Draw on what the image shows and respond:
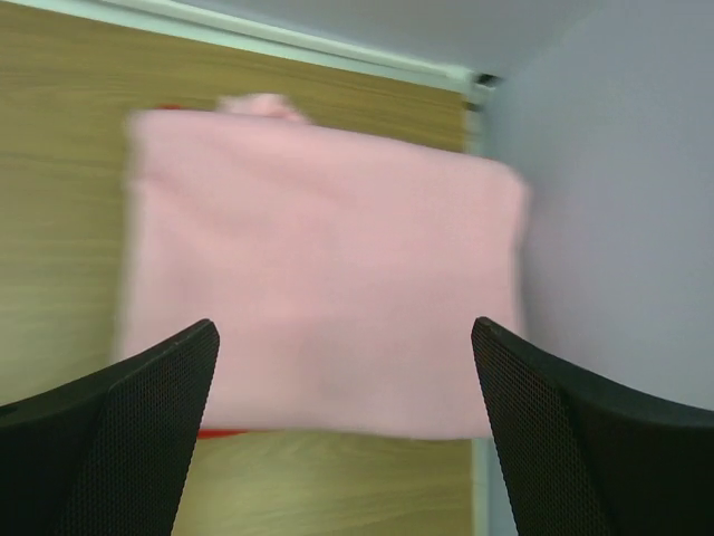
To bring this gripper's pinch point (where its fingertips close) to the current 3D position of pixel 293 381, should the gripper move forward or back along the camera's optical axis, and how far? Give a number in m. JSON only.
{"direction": "forward", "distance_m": 0.114}

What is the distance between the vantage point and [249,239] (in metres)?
0.27

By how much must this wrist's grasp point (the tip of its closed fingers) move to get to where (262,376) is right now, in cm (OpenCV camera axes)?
(-5.1, 4.3, 10.9)

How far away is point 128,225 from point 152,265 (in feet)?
0.18

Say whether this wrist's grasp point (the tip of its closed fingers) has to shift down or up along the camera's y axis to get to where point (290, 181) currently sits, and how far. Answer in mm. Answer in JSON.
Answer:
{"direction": "up", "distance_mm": 76}

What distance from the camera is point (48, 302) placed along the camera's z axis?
0.27m

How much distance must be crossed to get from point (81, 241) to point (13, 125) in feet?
0.27

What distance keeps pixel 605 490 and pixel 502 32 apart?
1.219 ft

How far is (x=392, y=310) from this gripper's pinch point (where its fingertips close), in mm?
146

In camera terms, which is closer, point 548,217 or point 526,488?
point 526,488

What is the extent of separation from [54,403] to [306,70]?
1.043 feet

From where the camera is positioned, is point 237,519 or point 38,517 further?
point 237,519

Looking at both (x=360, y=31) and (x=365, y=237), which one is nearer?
(x=365, y=237)

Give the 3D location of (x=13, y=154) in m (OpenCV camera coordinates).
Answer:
(-0.213, -0.071, 0.267)

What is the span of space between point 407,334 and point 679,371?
160mm

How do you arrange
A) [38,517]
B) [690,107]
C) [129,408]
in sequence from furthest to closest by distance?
[690,107] → [129,408] → [38,517]

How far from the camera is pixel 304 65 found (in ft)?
1.12

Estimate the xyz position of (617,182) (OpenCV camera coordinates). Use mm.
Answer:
(175, -60, 295)

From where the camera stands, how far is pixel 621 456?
0.211 ft

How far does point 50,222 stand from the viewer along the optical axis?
0.886 feet

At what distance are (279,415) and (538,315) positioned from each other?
8.68 inches

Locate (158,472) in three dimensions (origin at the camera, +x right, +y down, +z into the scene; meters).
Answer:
(-0.049, 0.049, 0.106)

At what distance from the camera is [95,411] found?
8.2cm

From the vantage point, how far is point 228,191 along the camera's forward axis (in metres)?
0.26

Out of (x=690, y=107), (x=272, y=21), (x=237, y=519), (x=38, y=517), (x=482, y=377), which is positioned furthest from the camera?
(x=272, y=21)

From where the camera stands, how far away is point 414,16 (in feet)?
1.10

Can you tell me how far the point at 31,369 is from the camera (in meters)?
0.26
